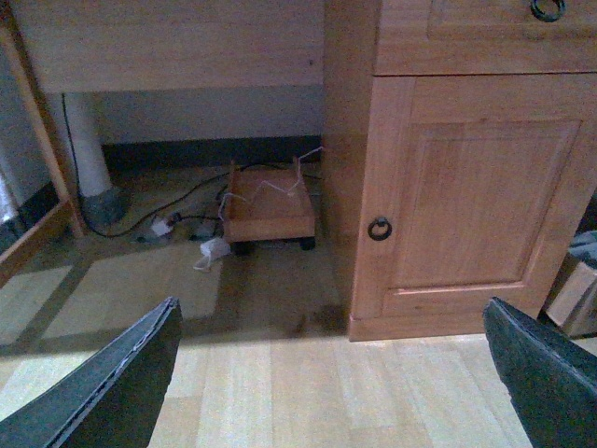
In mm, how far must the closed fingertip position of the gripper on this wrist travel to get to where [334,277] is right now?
823

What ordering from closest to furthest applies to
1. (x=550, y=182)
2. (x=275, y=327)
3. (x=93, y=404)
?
(x=93, y=404), (x=550, y=182), (x=275, y=327)

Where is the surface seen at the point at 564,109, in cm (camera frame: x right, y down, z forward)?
(40.0, -17.9, 55.3)

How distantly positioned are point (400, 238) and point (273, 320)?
0.358 meters

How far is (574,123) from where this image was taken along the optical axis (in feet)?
1.859

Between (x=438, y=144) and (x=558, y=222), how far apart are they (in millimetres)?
286

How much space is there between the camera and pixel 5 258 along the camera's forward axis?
962mm

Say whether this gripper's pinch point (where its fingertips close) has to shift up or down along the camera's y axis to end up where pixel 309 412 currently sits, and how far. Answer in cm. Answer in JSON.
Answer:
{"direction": "down", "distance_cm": 29.9}

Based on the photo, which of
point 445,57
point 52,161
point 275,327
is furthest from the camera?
point 52,161

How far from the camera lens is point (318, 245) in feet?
3.607

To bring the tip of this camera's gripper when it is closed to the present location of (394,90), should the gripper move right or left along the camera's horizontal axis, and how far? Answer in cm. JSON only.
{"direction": "right", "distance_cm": 12.6}

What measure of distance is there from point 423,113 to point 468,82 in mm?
71

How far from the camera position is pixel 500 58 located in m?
0.508

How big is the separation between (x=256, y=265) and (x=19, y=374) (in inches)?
21.94

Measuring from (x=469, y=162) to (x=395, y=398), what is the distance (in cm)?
43.3

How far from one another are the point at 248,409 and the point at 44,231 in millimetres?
847

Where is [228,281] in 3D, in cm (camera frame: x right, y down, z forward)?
(-18.4, 13.7, 96.5)

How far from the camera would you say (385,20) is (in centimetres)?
47.5

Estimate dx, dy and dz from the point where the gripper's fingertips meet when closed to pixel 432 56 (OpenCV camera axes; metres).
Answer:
(0.174, -0.257, 0.402)

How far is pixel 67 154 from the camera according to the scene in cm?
110.7

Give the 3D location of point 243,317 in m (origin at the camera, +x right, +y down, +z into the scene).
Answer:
(-0.126, 0.205, 0.853)

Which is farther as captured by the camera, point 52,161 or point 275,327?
point 52,161

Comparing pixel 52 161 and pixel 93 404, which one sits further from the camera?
pixel 52 161

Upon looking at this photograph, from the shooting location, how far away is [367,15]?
1.729 ft

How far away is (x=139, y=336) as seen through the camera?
0.266ft

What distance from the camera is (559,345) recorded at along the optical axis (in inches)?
3.07

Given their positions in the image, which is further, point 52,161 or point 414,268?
point 52,161
